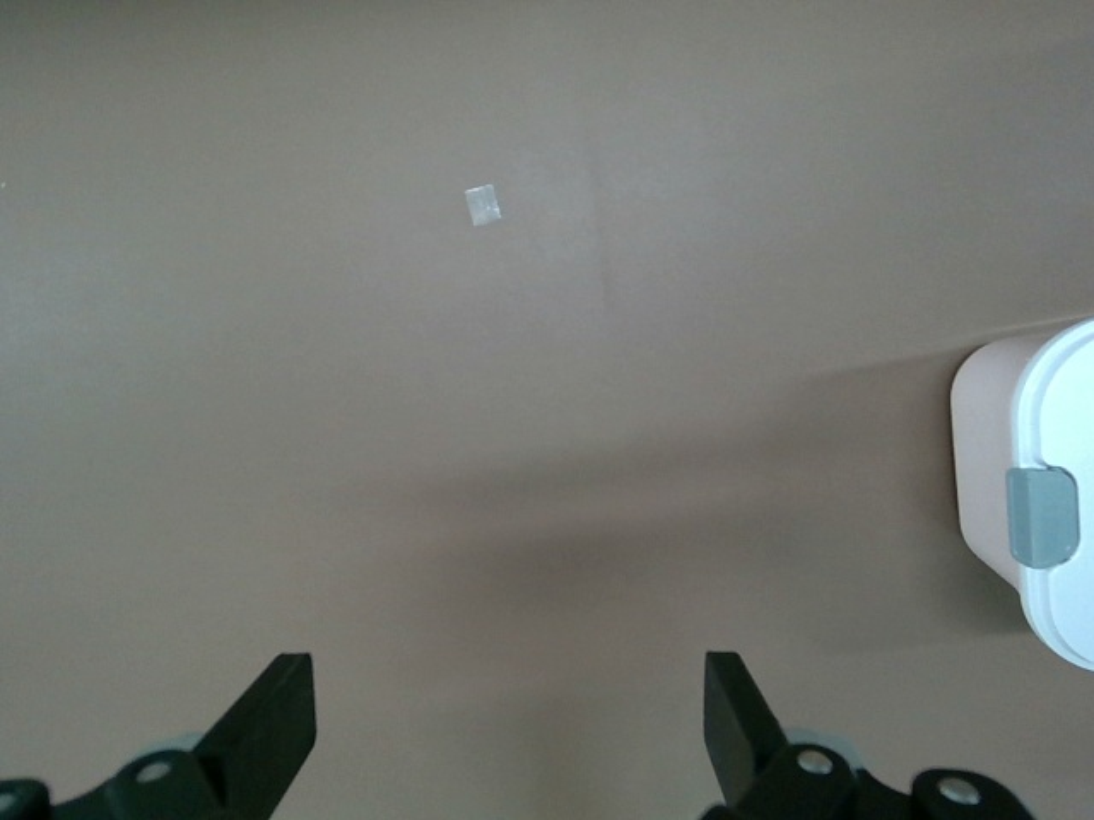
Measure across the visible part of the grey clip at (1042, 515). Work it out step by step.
Actual span ≈ 6.3 cm
Edges: (1041, 471), (1045, 568)
Span in the image = sqrt((1045 - 1041)^2 + (568 - 471)^2) = 97 px
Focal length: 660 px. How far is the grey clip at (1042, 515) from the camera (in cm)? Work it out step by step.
Depth = focal length * actual span / span in the image = 660 * 6.3 / 97 = 42.9 cm
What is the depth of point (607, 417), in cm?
56.6
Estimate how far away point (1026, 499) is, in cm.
40.9
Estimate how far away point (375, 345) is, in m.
0.565
